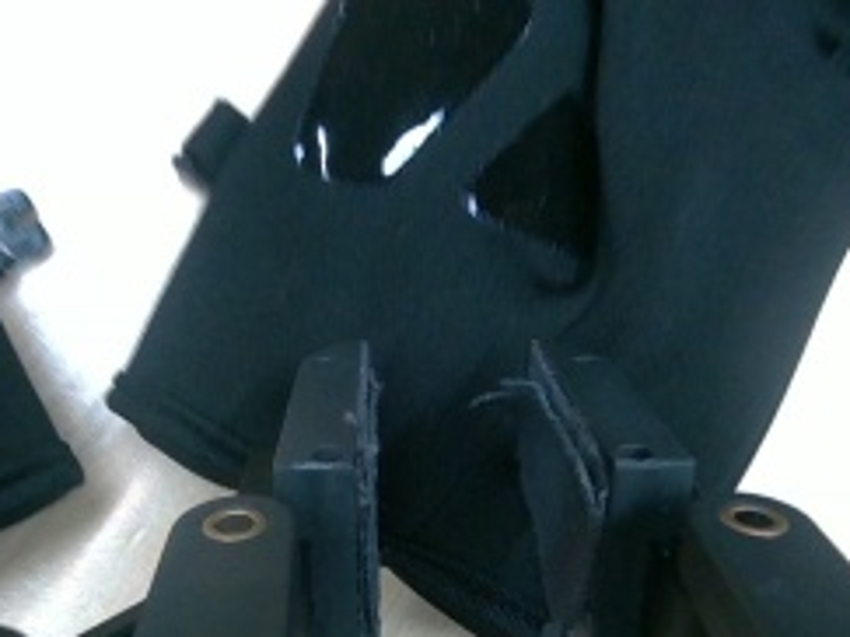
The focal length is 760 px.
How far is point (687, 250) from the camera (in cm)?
11.7
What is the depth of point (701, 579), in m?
0.070
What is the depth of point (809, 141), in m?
0.123
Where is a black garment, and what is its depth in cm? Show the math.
Location: (596, 194)
Edges: (263, 110), (795, 360)
Span in the image = √((795 − 263)² + (360 − 110)²) = 588 px
Real span ≈ 9.4 cm
Distance = focal length × real span ÷ span in the image = 760 × 9.4 ÷ 588 = 12.1 cm
